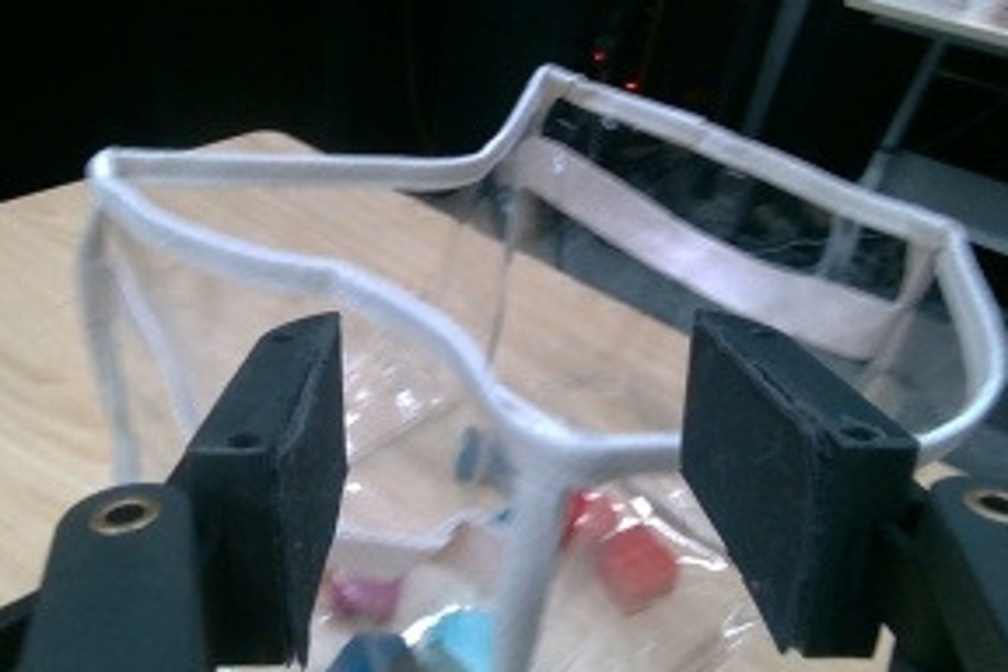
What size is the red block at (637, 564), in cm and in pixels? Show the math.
True size ≈ 3.7 cm
Edge pixels: (603, 582), (669, 549)
Size in the image = √((669 - 603)² + (582 - 549)²) = 74 px
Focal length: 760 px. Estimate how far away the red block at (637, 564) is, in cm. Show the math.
Distance = focal length · true size / size in the image = 760 · 3.7 / 74 = 38.0 cm
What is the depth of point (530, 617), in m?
0.153
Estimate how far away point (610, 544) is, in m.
0.388
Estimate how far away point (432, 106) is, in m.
1.792
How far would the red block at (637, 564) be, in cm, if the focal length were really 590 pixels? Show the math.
Distance = focal length · true size / size in the image = 590 · 3.7 / 74 = 29.5 cm
